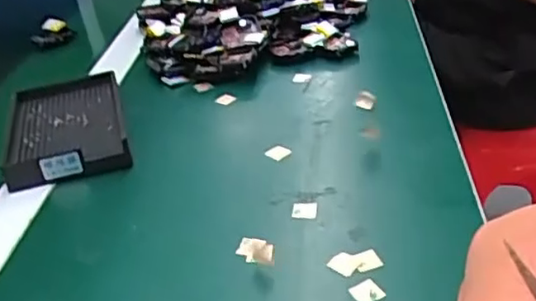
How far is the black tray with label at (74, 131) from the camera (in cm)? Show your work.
Endpoints: (1, 168), (128, 142)
True size ≈ 10.8 cm
Size in the image = √((128 - 1)² + (168 - 142)²) = 130 px
Focal length ≈ 640 px
Distance from the camera = focal length · true size / size in the image = 640 · 10.8 / 130 = 53.2 cm
